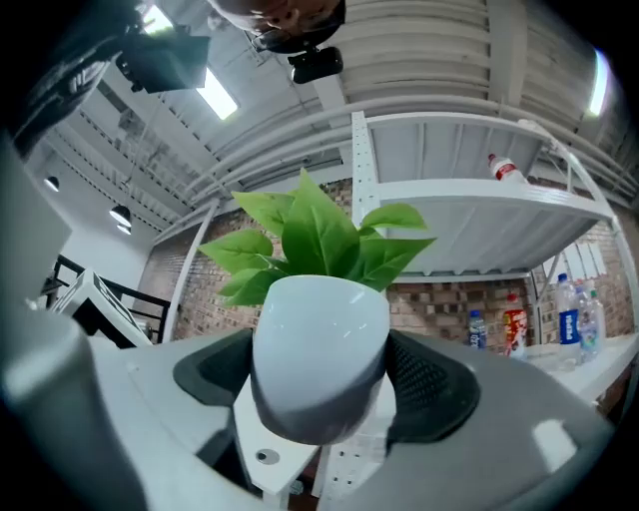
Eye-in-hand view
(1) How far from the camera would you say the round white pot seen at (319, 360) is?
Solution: It's roughly 2.2 inches from the lens.
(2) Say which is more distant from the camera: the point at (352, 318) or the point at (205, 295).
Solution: Looks like the point at (205, 295).
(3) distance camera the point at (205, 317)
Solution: 47.8 inches from the camera.
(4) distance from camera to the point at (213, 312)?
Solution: Maybe 47.0 inches.
